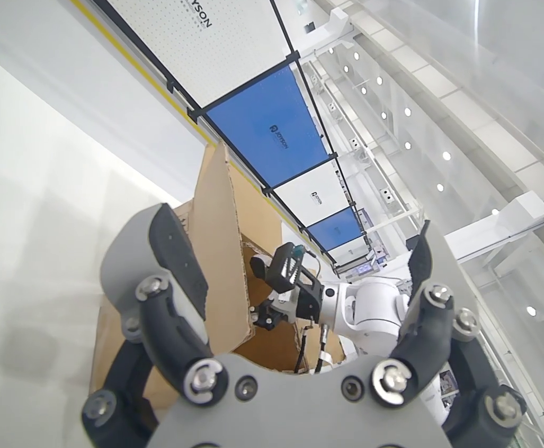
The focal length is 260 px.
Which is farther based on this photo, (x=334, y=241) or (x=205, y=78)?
(x=334, y=241)

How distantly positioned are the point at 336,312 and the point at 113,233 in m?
0.382

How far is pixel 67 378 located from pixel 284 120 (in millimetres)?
2727

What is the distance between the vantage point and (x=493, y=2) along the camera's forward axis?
17.876 feet

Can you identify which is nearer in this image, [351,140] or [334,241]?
[334,241]

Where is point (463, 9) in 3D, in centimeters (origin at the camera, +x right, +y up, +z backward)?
(570.2, 647.7, -626.3)

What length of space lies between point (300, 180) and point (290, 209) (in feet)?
2.037

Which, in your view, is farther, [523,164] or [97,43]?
[523,164]

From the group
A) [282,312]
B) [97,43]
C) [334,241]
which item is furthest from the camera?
[334,241]

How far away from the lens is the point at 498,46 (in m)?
5.909

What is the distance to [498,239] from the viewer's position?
5771 mm

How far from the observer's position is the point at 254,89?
2.332 metres

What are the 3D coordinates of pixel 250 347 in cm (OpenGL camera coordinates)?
(-4.4, -26.3, -55.1)

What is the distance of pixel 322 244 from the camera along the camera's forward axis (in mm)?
5252

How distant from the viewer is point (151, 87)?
199.5 centimetres

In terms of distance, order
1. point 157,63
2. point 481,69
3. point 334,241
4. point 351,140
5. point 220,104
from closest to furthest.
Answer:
1. point 157,63
2. point 220,104
3. point 334,241
4. point 481,69
5. point 351,140

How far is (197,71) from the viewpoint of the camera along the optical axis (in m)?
2.114

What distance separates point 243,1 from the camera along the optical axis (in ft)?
5.791

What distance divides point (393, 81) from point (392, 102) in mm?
778

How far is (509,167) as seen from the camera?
5.802 m

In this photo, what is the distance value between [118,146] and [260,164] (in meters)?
1.844

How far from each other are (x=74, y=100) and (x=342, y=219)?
4.068m

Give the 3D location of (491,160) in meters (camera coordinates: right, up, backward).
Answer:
(6.340, 1.824, -6.427)
